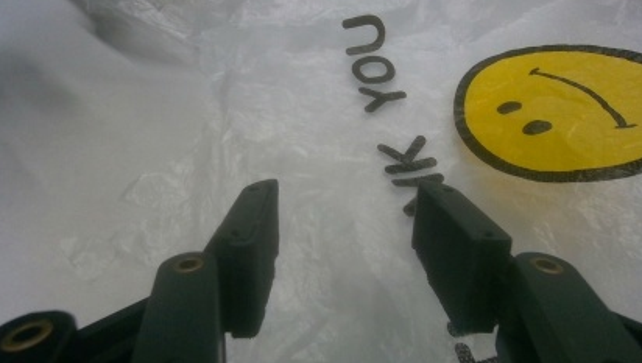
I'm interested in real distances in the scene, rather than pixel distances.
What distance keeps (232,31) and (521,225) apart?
226mm

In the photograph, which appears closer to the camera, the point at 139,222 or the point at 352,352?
the point at 352,352

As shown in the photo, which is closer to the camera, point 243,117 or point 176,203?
point 176,203

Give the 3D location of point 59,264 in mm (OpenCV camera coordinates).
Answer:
(-120, 38, 153)

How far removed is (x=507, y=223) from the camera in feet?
0.51

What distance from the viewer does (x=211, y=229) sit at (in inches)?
6.38

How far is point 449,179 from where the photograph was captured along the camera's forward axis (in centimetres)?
17.3

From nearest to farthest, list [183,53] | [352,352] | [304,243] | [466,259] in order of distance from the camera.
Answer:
[466,259]
[352,352]
[304,243]
[183,53]

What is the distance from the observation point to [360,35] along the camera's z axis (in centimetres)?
24.2

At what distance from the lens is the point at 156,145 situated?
0.19 metres

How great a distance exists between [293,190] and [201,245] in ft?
0.17

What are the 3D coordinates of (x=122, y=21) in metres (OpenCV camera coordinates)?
(-0.156, -0.126, 0.262)

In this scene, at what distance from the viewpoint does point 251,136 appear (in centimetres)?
19.5

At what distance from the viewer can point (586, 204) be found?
0.532ft

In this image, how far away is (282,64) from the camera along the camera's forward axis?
0.23 m

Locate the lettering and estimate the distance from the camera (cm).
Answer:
(407,164), 18.0 cm

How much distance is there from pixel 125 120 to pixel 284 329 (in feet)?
0.51

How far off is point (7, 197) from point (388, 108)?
0.21m
